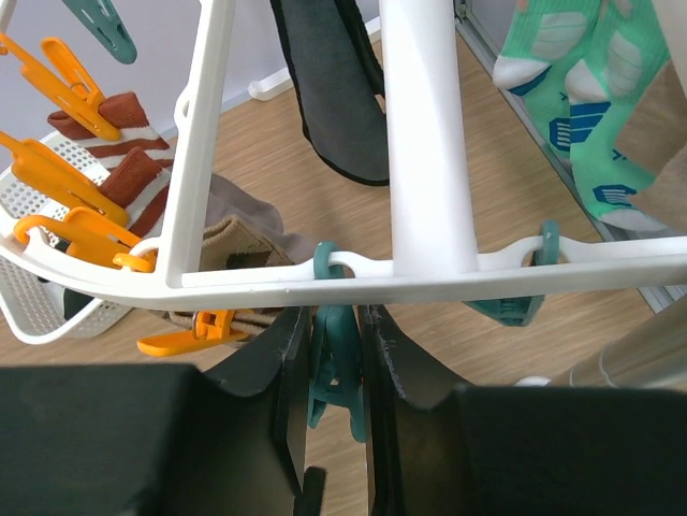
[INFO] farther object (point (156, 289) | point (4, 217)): Point (4, 217)
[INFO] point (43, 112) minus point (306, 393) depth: 545 mm
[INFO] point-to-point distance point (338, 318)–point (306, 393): 25 mm
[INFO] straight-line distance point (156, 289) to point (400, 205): 73 mm
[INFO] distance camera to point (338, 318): 128 mm
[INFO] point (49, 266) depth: 133 mm
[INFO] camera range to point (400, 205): 120 mm
